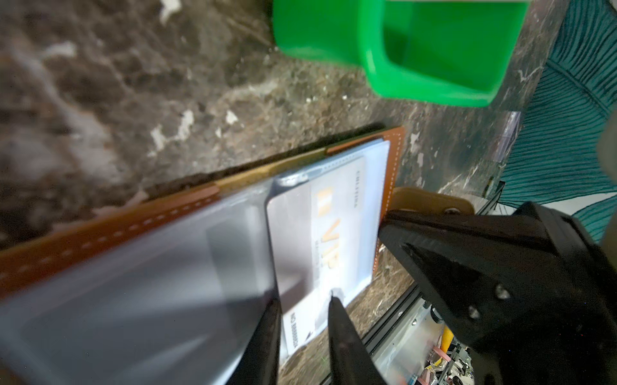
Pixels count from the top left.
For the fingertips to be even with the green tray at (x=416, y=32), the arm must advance 5.9 centimetres.
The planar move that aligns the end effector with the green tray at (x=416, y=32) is 5.5 centimetres right and 10.2 centimetres up.
